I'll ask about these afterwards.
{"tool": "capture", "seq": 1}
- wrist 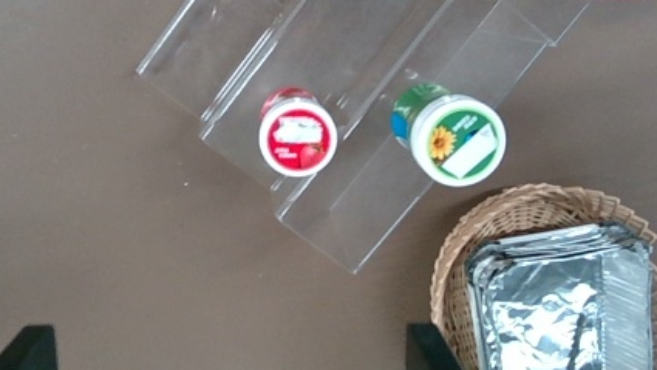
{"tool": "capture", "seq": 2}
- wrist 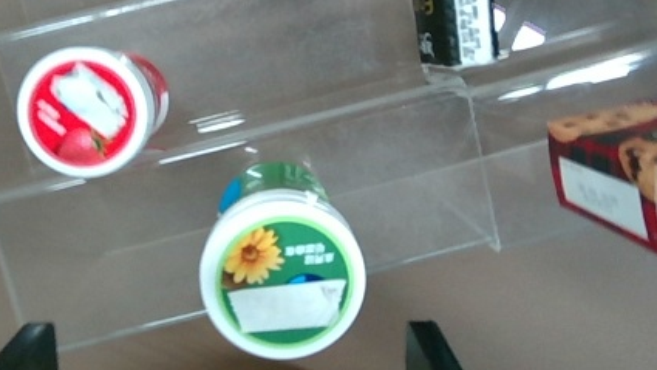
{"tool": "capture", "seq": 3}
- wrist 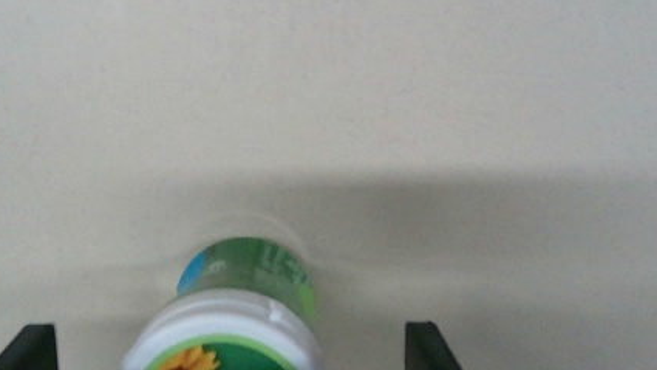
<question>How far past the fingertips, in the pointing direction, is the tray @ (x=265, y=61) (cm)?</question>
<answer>7.6</answer>
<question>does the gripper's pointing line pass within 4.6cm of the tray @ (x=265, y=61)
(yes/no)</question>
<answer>No.</answer>
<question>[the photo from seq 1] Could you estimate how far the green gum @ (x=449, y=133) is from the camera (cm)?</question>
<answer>35.7</answer>
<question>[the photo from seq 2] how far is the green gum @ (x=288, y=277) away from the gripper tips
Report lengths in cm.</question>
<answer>4.1</answer>
